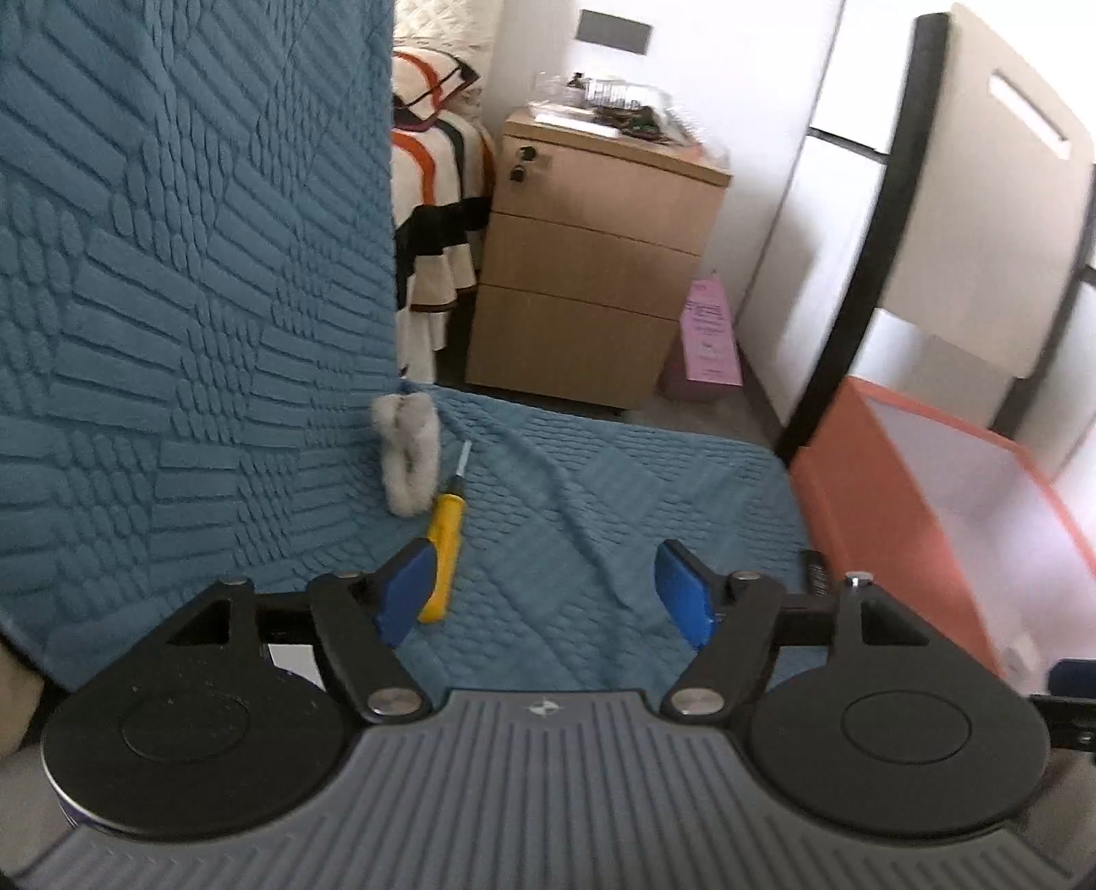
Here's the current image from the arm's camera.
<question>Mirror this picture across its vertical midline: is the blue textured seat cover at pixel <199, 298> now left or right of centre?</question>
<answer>Right.</answer>
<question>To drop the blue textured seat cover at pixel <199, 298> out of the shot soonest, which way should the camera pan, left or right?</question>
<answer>Right.</answer>
